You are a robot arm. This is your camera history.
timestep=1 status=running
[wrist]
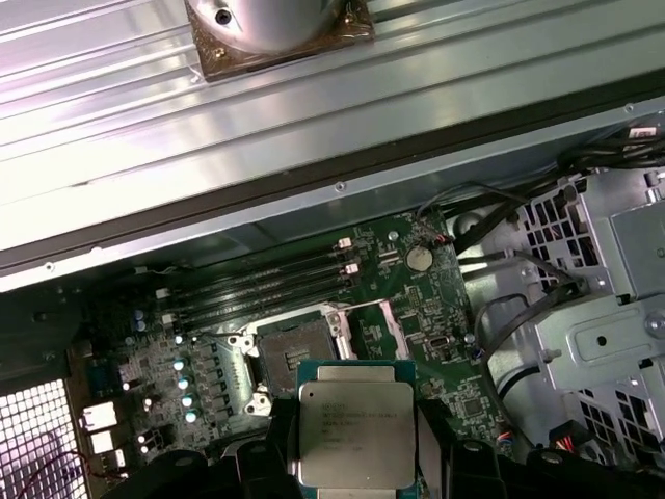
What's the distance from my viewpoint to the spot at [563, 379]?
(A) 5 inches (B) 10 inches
(B) 10 inches
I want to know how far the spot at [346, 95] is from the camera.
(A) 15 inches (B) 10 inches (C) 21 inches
(A) 15 inches
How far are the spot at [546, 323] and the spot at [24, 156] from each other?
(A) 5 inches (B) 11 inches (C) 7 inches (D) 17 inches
(D) 17 inches
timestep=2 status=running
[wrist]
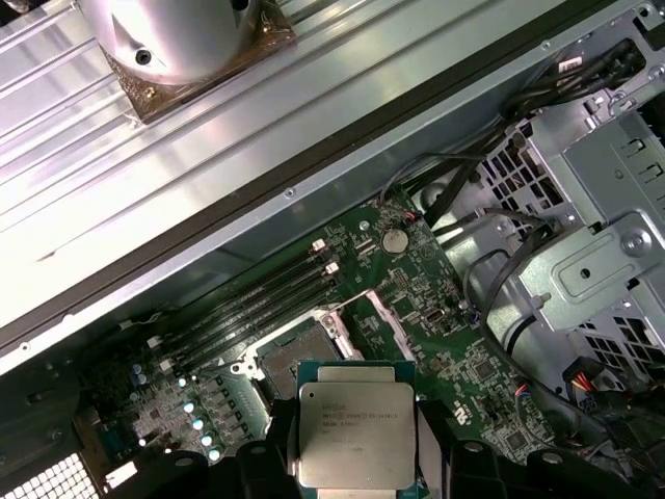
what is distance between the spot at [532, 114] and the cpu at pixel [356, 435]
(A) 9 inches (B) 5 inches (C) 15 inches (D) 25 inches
(A) 9 inches
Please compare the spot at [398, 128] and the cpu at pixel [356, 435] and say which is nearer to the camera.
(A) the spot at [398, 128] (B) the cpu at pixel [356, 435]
(B) the cpu at pixel [356, 435]
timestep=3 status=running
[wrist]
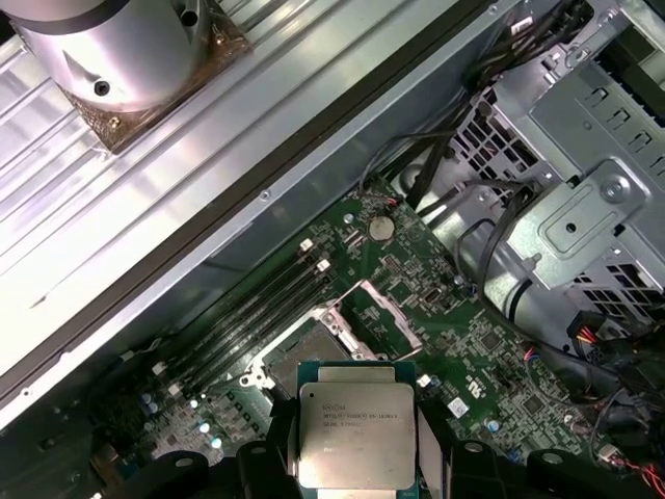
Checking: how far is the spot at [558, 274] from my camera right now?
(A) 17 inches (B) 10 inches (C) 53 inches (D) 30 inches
(B) 10 inches
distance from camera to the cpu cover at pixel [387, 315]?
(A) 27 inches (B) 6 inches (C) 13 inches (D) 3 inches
(C) 13 inches
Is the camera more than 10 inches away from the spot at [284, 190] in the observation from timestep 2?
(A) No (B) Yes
(A) No
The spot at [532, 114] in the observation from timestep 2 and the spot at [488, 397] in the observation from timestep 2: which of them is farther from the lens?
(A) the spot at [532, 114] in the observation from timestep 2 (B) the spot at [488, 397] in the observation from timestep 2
(B) the spot at [488, 397] in the observation from timestep 2
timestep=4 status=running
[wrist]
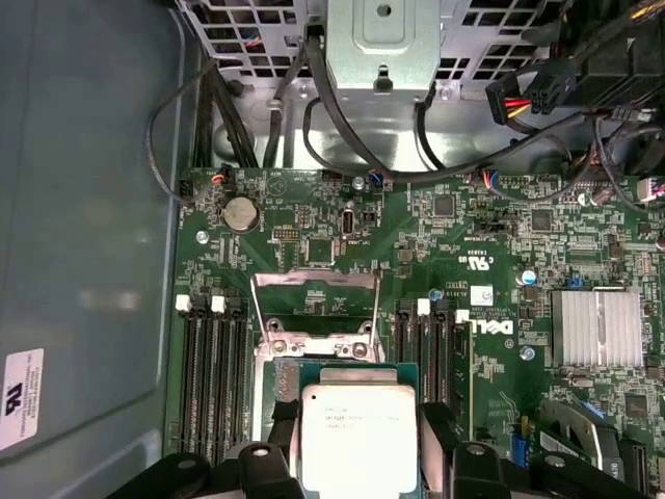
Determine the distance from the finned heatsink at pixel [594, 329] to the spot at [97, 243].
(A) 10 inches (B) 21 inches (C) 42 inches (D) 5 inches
(A) 10 inches
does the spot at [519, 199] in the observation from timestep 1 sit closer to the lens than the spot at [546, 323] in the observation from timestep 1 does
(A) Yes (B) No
(B) No
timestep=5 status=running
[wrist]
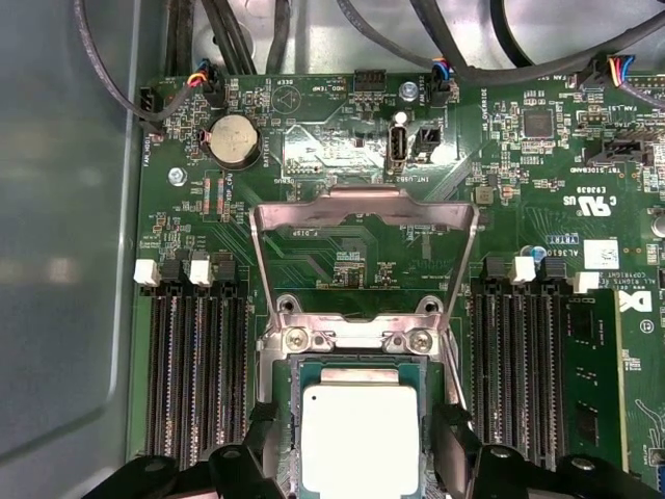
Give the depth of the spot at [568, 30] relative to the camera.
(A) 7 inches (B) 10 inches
(A) 7 inches
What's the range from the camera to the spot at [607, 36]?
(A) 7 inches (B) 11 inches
(A) 7 inches
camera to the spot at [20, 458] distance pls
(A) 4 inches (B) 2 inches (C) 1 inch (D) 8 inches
(A) 4 inches
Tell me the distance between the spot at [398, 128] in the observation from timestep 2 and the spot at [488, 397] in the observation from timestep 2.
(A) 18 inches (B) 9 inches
(B) 9 inches
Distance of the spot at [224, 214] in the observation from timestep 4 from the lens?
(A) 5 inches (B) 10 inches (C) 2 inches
(B) 10 inches
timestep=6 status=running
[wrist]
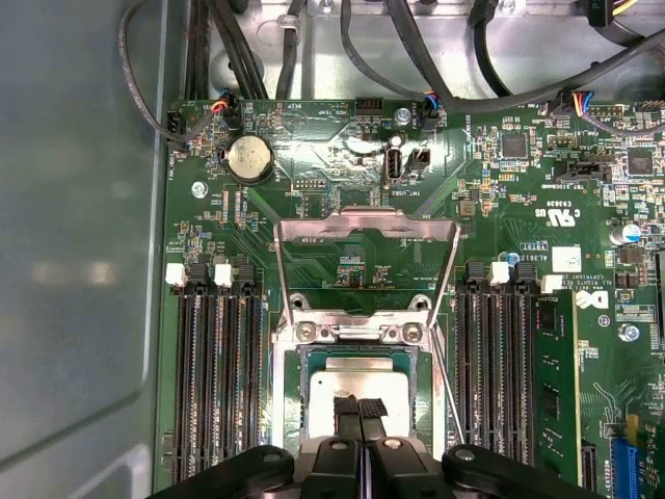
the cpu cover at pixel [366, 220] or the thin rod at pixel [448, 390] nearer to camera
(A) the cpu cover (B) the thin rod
(A) the cpu cover
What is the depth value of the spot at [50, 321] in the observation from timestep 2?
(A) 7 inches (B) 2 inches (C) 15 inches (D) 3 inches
(A) 7 inches
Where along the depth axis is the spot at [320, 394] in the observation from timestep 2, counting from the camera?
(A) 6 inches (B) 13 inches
(A) 6 inches
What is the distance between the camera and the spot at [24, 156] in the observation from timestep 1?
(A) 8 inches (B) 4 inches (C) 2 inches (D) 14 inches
(D) 14 inches
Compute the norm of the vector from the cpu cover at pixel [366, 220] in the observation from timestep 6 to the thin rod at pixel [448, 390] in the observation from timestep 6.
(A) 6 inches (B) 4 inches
(B) 4 inches
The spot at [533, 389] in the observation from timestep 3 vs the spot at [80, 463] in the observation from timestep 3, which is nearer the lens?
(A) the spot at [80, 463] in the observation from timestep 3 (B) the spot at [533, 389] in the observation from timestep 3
(A) the spot at [80, 463] in the observation from timestep 3
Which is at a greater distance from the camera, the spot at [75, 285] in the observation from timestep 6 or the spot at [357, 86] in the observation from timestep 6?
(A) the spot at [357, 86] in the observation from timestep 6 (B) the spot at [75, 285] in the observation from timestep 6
(A) the spot at [357, 86] in the observation from timestep 6
